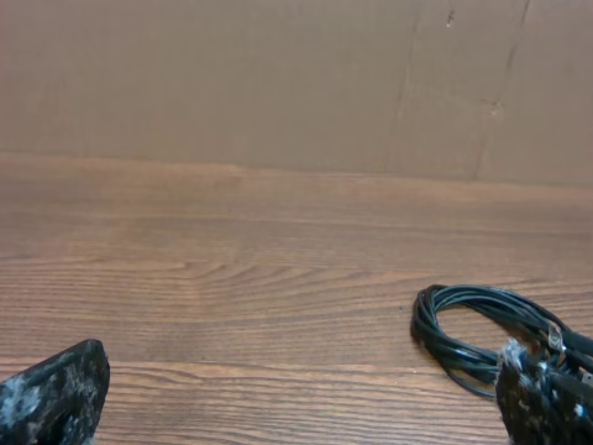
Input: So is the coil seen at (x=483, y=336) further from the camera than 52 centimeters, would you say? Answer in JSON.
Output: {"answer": false}
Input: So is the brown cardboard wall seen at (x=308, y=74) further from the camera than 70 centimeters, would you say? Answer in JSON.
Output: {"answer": false}
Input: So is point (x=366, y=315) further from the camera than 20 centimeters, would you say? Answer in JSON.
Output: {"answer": true}
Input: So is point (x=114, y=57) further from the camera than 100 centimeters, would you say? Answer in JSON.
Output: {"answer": false}
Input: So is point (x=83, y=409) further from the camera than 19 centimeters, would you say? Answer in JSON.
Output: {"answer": false}
